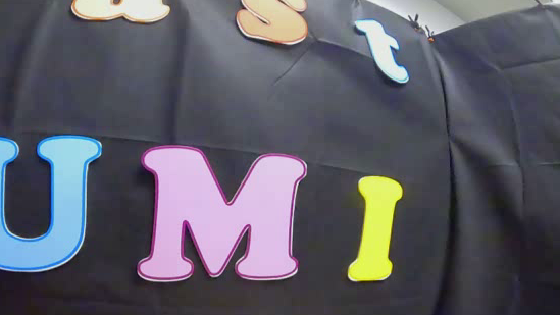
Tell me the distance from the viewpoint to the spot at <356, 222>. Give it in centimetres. Approximately 64.3 centimetres.
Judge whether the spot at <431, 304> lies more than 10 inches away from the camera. Yes
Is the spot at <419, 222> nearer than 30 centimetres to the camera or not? No
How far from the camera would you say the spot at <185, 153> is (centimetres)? The spot at <185, 153> sits about 53.3 centimetres away.
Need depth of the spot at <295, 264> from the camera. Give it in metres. Its depth is about 0.578 metres.
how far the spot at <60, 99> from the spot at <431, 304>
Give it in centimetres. The distance is about 94.8 centimetres.
